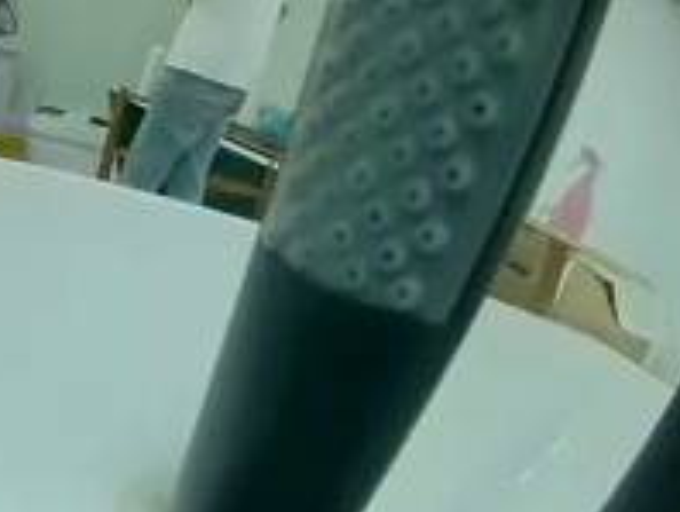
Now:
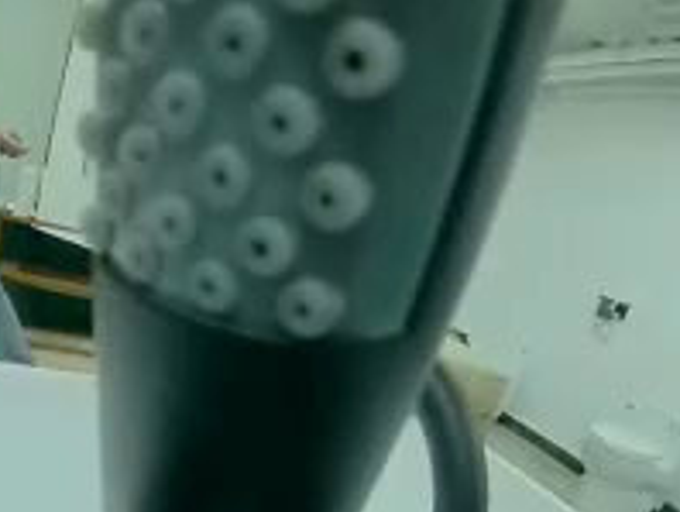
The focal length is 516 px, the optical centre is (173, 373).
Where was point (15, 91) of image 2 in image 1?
out of view
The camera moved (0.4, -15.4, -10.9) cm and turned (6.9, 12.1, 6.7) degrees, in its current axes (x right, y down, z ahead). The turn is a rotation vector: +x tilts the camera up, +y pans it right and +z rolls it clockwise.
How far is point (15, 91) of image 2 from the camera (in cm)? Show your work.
Same point in image 1: out of view, so can't triangulate
Depth ~ 267.6 cm
